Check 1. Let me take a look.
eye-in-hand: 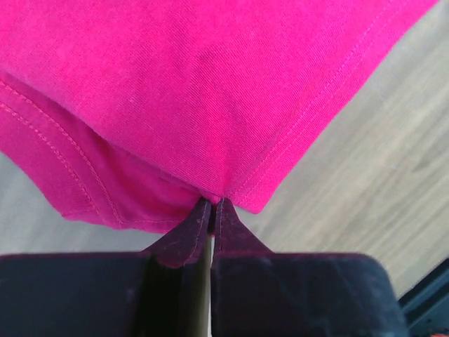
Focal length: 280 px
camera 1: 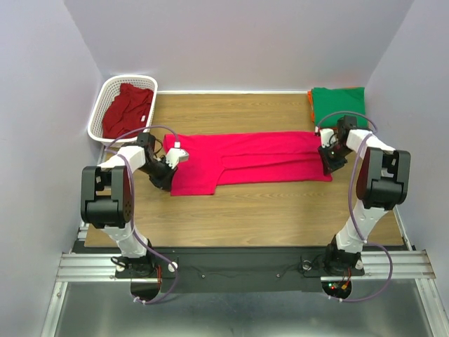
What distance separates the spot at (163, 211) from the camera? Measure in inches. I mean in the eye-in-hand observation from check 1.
Estimated at 5.5 inches.
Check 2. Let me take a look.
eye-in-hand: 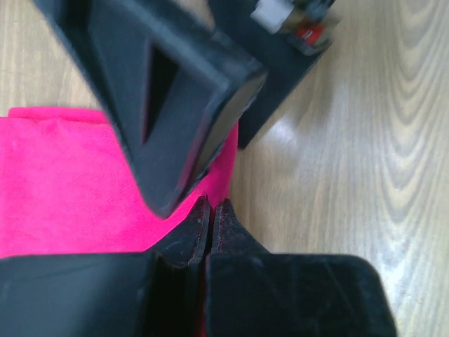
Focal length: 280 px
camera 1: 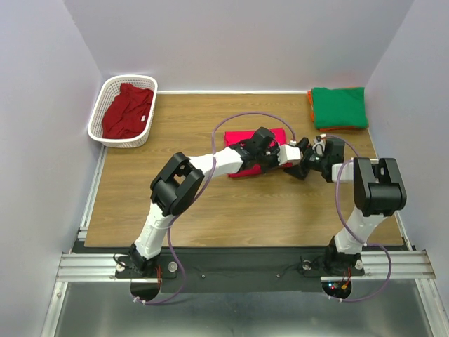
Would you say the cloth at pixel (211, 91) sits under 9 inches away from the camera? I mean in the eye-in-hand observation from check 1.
Yes.
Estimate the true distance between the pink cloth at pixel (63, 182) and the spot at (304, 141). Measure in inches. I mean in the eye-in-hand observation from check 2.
It's about 7.4 inches.
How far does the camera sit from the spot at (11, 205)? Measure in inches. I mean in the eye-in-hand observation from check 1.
About 5.0 inches.
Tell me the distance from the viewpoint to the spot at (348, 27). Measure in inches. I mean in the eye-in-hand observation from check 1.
About 4.8 inches.
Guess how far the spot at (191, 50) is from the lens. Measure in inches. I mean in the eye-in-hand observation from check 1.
That's 4.5 inches.
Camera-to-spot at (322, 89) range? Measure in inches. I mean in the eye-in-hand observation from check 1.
About 5.3 inches from the camera.
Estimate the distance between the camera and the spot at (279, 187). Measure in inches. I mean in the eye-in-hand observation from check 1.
6.2 inches or so.
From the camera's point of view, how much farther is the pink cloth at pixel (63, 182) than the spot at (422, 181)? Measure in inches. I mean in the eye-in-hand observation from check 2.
I'd say 2.1 inches.
